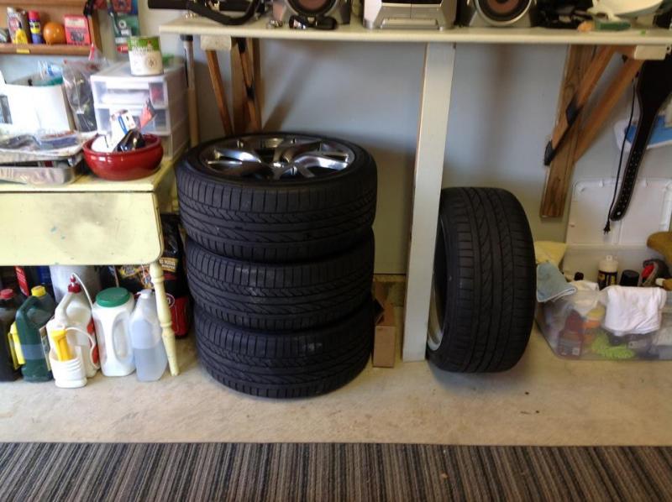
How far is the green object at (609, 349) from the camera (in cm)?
219.1
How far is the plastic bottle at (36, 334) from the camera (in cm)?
200.6
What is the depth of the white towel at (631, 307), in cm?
208.6
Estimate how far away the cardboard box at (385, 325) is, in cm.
212.7
